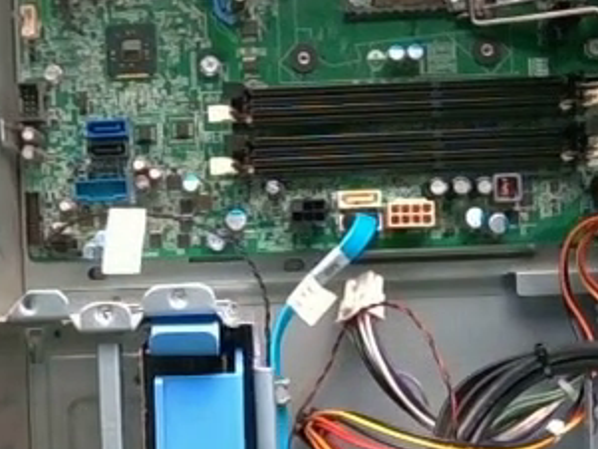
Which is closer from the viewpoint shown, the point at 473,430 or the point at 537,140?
the point at 473,430

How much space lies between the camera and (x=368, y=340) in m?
0.316

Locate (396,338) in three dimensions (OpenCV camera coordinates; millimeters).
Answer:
(41, 49, 338)

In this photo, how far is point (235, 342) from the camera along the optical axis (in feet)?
0.647

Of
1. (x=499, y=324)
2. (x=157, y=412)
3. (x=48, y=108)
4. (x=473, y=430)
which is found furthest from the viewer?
(x=499, y=324)

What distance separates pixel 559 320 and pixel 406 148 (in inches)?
3.98

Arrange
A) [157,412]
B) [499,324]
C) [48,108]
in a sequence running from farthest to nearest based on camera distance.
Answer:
[499,324] → [48,108] → [157,412]

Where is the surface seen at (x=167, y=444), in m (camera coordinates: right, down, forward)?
(-0.031, 0.053, 0.183)

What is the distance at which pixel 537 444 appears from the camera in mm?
281

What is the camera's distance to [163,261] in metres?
0.326

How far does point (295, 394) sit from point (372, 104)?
12.4 centimetres

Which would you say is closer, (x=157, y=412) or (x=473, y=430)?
(x=157, y=412)

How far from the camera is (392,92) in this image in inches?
13.02

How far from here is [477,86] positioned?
332 mm

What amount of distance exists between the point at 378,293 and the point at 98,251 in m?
0.117

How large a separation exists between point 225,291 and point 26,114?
11.0 centimetres

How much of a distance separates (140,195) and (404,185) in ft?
0.357

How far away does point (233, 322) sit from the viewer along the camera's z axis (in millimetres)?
192

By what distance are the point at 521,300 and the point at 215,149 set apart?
145 millimetres

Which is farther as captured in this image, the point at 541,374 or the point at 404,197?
the point at 404,197

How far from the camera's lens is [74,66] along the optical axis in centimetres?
32.7

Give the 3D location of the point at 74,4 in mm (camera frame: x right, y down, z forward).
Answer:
(-94, -92, 328)

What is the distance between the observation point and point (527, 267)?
34.3cm
